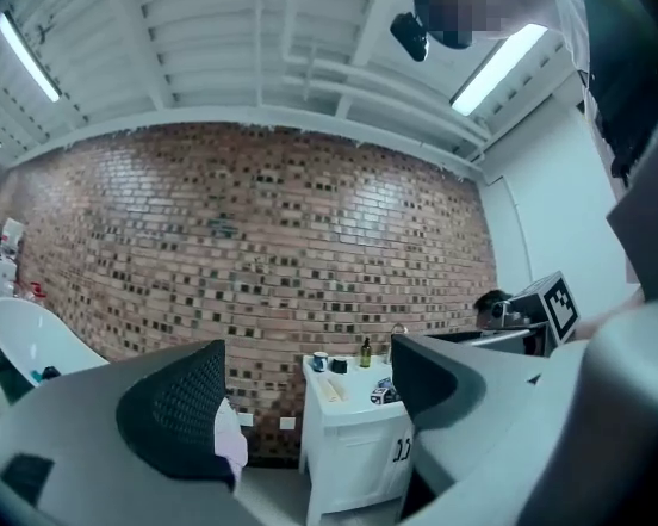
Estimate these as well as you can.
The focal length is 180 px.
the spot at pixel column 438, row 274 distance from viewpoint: 129.8 cm
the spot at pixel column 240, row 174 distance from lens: 105.1 cm
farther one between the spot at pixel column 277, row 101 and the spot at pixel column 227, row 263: The spot at pixel column 277, row 101
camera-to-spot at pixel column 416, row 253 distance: 128.0 cm
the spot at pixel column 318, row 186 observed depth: 117.9 cm
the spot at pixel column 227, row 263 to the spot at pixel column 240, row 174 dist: 61.8 cm
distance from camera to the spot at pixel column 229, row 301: 91.4 cm
